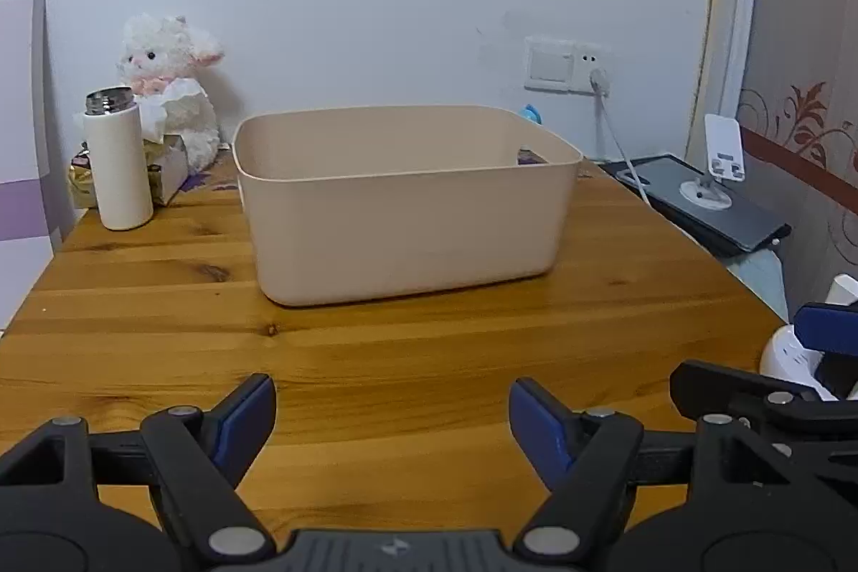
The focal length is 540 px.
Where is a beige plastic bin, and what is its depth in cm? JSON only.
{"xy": [406, 202], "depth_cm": 39.1}
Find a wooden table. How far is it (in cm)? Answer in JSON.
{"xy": [366, 363], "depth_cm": 37.9}
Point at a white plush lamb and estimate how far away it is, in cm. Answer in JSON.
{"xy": [173, 97], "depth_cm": 63.2}
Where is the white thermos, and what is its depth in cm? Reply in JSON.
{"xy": [117, 169], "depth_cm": 51.2}
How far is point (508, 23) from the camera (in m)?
0.800
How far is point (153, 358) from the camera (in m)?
0.369
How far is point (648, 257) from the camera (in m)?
0.535
